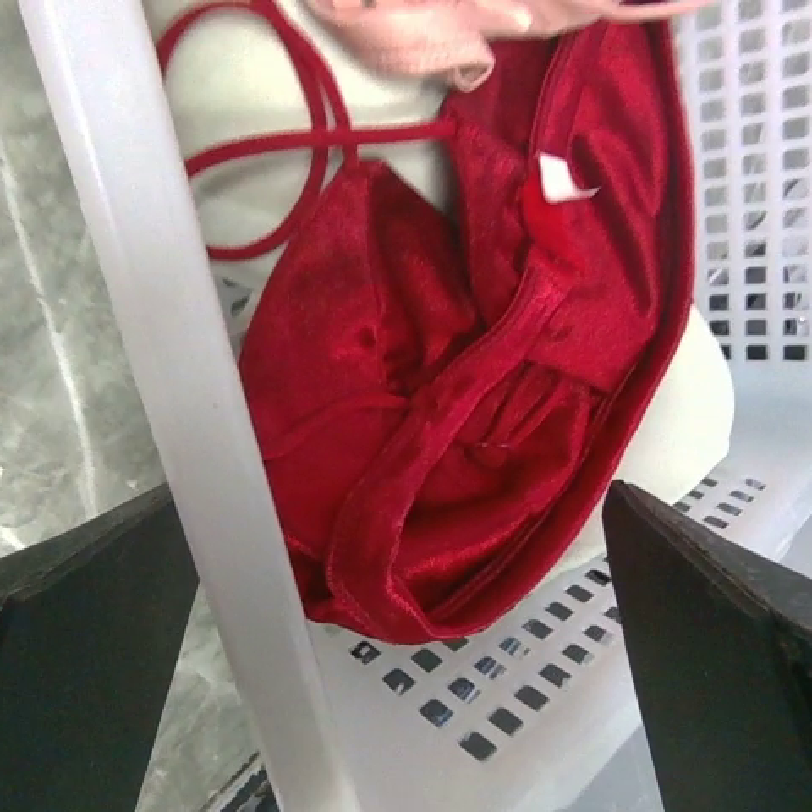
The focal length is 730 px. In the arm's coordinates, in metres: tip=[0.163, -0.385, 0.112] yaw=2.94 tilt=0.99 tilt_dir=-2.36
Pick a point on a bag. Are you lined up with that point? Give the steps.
Bag: pixel (459, 351)
Going straight down, the gripper lands at: (267, 454)
Gap right in the image: about 0.063 m
Gap up in the image: about 0.026 m
Image right, in the arm's axes = (cos(yaw), sin(yaw)) = (cos(2.94), sin(2.94)) = (-0.980, 0.200)
Image up, in the arm's axes = (-sin(yaw), cos(yaw)) = (-0.200, -0.980)
Move = gap right * image right + gap up * image up = 0.063 * (-0.980, 0.200) + 0.026 * (-0.200, -0.980) = (-0.067, -0.013) m
Target = tip + move = (0.163, -0.385) + (-0.067, -0.013) = (0.096, -0.398) m
Distance to move = sqrt((-0.067)^2 + (-0.013)^2) = 0.068 m
Lined up (within 0.02 m)? 0.068 >= 0.02, so no
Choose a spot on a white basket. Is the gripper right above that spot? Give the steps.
White basket: pixel (479, 726)
Going straight down, the gripper lands at: (267, 454)
Gap right in the image: about 0.031 m
Gap up in the image: about -0.065 m
Image right, in the arm's axes = (cos(yaw), sin(yaw)) = (cos(2.94), sin(2.94)) = (-0.980, 0.200)
Image up, in the arm's axes = (-sin(yaw), cos(yaw)) = (-0.200, -0.980)
Move = gap right * image right + gap up * image up = 0.031 * (-0.980, 0.200) + (-0.065) * (-0.200, -0.980) = (-0.017, 0.070) m
Target = tip + move = (0.163, -0.385) + (-0.017, 0.070) = (0.146, -0.315) m
Distance to move = sqrt((-0.017)^2 + 0.070^2) = 0.072 m
Lined up (within 0.02 m)? 0.072 >= 0.02, so no
